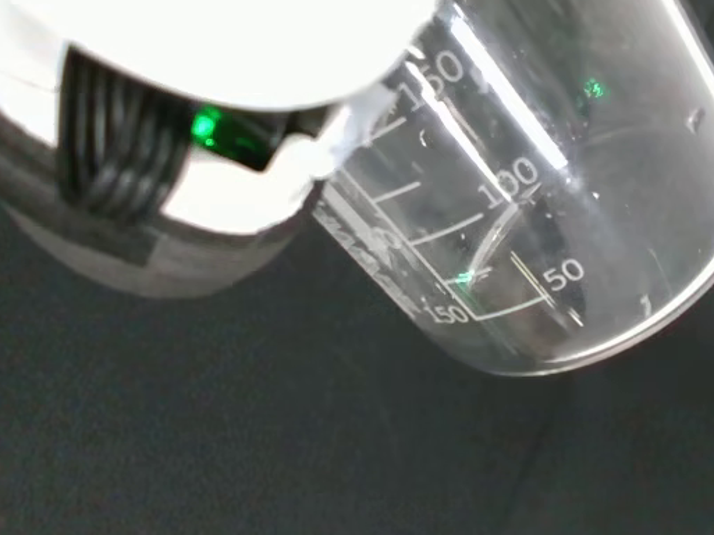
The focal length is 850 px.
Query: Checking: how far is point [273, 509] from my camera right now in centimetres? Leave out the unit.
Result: 29.7
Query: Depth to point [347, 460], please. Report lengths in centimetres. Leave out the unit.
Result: 31.2
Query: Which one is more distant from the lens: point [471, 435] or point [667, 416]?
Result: point [667, 416]
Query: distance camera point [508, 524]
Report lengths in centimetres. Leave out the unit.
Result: 35.8
